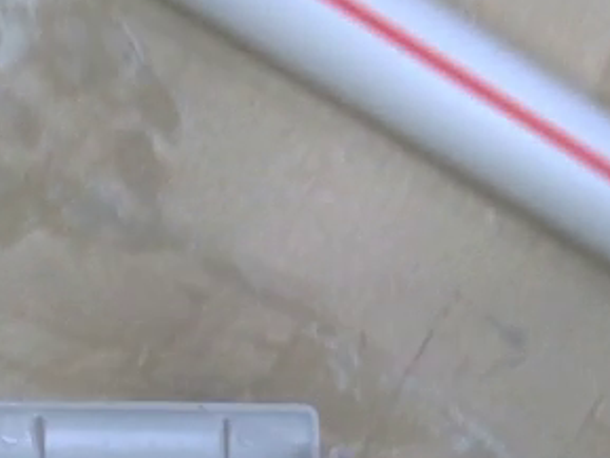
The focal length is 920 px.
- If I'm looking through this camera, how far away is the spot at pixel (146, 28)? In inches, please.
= 7.5
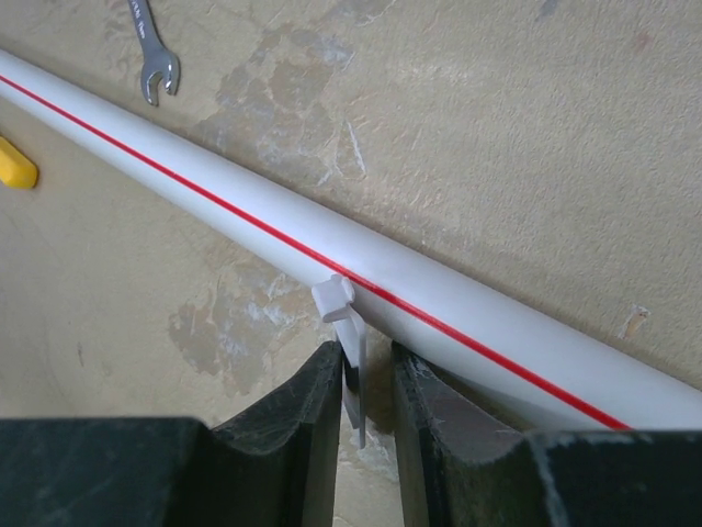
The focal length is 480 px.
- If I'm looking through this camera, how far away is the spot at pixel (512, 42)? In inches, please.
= 5.4
